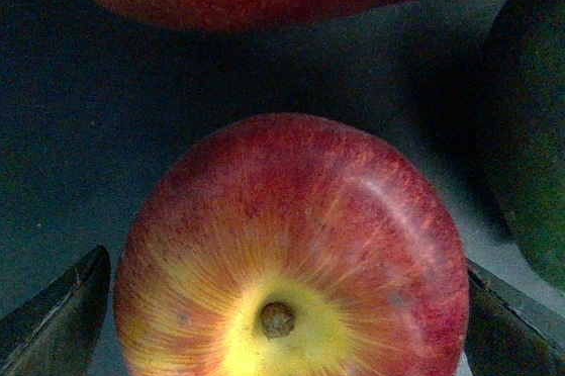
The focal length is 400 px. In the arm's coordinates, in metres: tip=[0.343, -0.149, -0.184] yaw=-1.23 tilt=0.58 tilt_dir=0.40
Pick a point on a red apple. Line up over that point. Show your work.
Red apple: at (323, 218)
Where the gripper would land: (273, 263)
Error right in the picture ≈ 0.007 m
Error up in the picture ≈ 0.013 m
Picture right, in the arm's axes = (cos(yaw), sin(yaw)) = (cos(-1.23), sin(-1.23)) = (0.334, -0.942)
Picture up, in the arm's axes = (-sin(yaw), cos(yaw)) = (0.942, 0.334)
Move = error right * picture right + error up * picture up = 0.007 * (0.334, -0.942) + 0.013 * (0.942, 0.334) = (0.015, -0.002) m
Goal = tip + move = (0.343, -0.149) + (0.015, -0.002) = (0.358, -0.151) m
Distance to move = sqrt(0.015^2 + (-0.002)^2) = 0.015 m
Lined up already (within 0.02 m)? 0.015 < 0.02, so yes
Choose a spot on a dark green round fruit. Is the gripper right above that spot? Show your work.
Dark green round fruit: at (535, 128)
Where the gripper would land: (273, 263)
Error right in the picture ≈ 0.055 m
Error up in the picture ≈ 0.032 m
Picture right, in the arm's axes = (cos(yaw), sin(yaw)) = (cos(-1.23), sin(-1.23)) = (0.334, -0.942)
Picture up, in the arm's axes = (-sin(yaw), cos(yaw)) = (0.942, 0.334)
Move = error right * picture right + error up * picture up = 0.055 * (0.334, -0.942) + 0.032 * (0.942, 0.334) = (0.049, -0.041) m
Goal = tip + move = (0.343, -0.149) + (0.049, -0.041) = (0.392, -0.190) m
Distance to move = sqrt(0.049^2 + (-0.041)^2) = 0.064 m
Lined up (within 0.02 m)? 0.064 >= 0.02, so no
